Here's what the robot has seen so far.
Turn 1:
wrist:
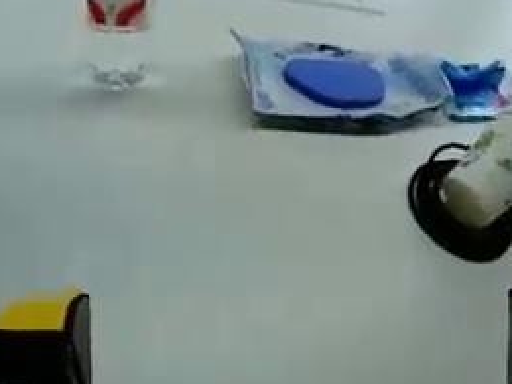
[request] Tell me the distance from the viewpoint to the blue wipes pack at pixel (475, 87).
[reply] Around 44.1 cm
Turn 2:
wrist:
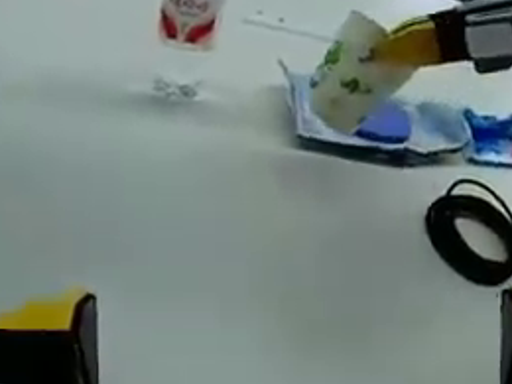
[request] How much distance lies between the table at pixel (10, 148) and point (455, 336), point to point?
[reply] Around 36.0 cm
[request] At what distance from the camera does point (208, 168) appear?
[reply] Around 32.8 cm
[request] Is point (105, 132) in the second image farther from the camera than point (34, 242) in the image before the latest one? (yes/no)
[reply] Yes
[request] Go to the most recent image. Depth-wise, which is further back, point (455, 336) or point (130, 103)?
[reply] Point (130, 103)
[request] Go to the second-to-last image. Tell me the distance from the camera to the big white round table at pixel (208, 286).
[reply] Around 24.1 cm
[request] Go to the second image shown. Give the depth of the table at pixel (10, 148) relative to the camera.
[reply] Around 27.8 cm
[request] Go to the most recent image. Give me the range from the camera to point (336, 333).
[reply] Around 25.7 cm
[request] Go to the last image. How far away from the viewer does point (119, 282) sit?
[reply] Around 24.1 cm
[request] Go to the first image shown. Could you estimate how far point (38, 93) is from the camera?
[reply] Around 30.4 cm
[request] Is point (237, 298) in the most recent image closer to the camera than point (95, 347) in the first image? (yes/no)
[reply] No
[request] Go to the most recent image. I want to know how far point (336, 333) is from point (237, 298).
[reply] Around 6.7 cm
